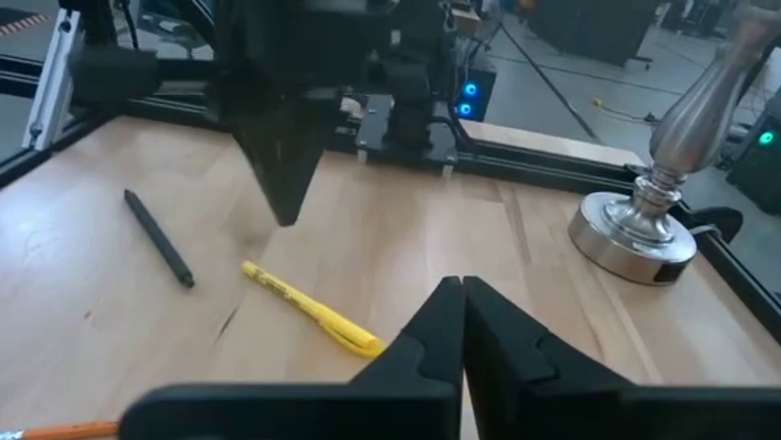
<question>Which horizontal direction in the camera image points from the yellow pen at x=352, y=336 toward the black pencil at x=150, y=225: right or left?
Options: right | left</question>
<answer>left</answer>
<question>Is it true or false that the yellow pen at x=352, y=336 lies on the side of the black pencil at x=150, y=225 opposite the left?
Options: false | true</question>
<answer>true</answer>
